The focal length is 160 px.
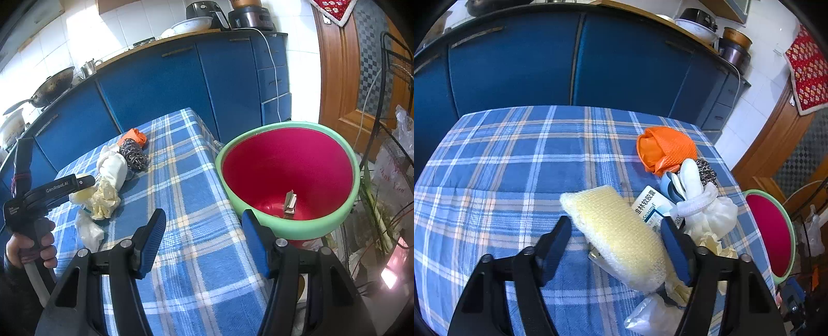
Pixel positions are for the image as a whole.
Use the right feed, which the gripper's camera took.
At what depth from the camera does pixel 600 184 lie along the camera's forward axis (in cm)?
17.3

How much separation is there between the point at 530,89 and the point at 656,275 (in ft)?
1.617

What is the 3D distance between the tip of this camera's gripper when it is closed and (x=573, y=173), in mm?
76

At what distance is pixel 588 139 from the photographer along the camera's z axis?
0.220 m

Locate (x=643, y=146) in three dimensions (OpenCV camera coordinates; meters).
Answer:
(0.032, -0.037, 0.194)

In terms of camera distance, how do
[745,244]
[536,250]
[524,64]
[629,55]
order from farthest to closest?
[629,55] → [524,64] → [745,244] → [536,250]

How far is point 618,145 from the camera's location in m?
0.222

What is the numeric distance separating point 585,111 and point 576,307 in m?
0.285

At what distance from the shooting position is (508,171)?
0.518ft

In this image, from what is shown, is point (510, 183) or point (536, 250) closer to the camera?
point (536, 250)

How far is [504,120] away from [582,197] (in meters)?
0.235

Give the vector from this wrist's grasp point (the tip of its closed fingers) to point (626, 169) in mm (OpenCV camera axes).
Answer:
(12, -43, 65)

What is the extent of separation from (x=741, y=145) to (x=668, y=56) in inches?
40.47

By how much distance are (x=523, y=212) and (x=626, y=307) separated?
12.8 centimetres

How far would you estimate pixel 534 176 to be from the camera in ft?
0.532

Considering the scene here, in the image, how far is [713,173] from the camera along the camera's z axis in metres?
0.159

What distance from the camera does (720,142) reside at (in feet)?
3.874

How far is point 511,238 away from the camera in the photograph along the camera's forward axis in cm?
11.4

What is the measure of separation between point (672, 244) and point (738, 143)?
1393 mm

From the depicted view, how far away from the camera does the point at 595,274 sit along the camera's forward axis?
11.3 cm

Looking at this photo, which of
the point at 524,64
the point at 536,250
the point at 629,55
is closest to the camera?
the point at 536,250

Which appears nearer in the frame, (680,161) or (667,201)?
(667,201)

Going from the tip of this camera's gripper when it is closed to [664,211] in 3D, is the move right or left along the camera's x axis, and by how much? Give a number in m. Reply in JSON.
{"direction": "right", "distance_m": 0.044}

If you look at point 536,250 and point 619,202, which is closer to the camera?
point 536,250

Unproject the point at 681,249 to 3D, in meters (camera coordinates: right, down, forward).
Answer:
(0.035, 0.040, 0.076)

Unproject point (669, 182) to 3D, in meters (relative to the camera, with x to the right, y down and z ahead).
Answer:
(0.054, 0.006, 0.158)

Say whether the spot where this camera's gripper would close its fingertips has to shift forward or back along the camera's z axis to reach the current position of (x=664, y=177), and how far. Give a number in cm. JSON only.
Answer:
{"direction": "forward", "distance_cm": 3.4}
